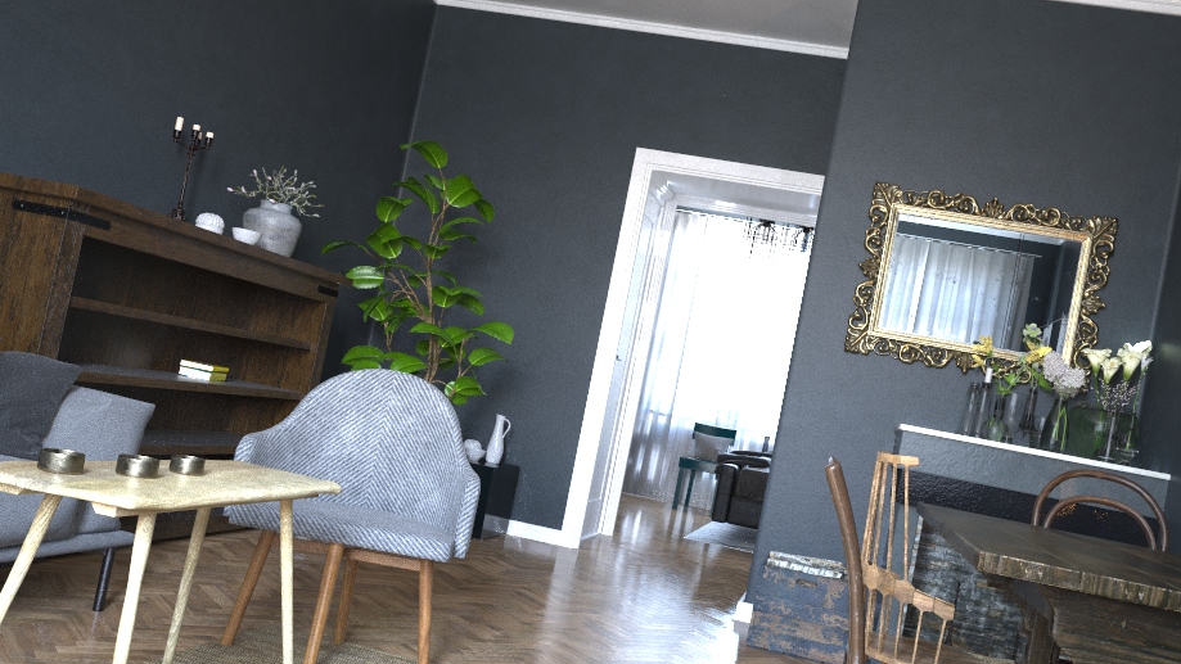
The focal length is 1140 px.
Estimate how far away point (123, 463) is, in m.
2.075
